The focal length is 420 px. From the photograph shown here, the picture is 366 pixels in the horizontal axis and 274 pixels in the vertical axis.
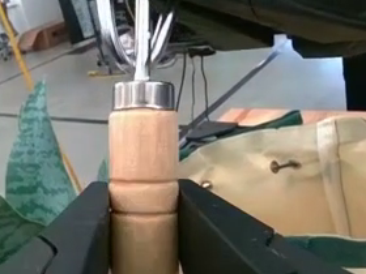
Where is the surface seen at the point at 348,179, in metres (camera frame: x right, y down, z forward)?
(0.126, 0.033, 0.366)

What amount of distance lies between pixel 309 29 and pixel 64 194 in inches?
7.06

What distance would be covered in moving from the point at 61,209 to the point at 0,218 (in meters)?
0.048

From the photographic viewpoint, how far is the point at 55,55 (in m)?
5.855

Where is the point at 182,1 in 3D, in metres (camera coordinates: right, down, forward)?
(-0.001, -0.037, 0.115)

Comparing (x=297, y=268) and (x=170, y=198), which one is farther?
(x=170, y=198)

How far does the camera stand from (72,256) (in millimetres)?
65

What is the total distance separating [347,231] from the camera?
383 millimetres

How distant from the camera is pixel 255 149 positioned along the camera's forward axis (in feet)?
1.214

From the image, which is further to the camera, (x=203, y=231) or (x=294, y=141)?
(x=294, y=141)

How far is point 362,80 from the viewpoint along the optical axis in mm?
867

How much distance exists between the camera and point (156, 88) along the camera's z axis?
100 millimetres

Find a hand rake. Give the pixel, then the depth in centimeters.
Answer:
(143, 164), 9.5 centimeters

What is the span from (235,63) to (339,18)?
12.736 feet

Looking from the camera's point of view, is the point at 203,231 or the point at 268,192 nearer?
the point at 203,231

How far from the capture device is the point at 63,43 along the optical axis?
6.219 m

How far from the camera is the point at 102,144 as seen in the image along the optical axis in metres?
2.946

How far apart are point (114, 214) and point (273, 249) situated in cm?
3.7
